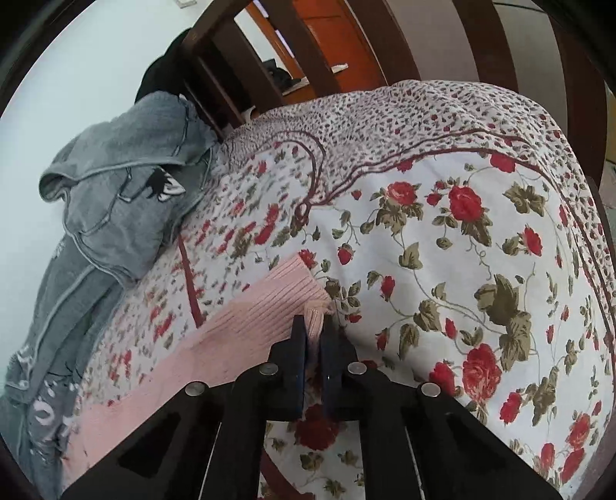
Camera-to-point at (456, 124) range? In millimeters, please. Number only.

123

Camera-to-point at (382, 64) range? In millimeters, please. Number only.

195

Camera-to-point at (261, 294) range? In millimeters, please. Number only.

131

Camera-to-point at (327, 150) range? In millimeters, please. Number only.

224

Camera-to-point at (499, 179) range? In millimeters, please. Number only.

93

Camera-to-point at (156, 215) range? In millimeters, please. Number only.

310

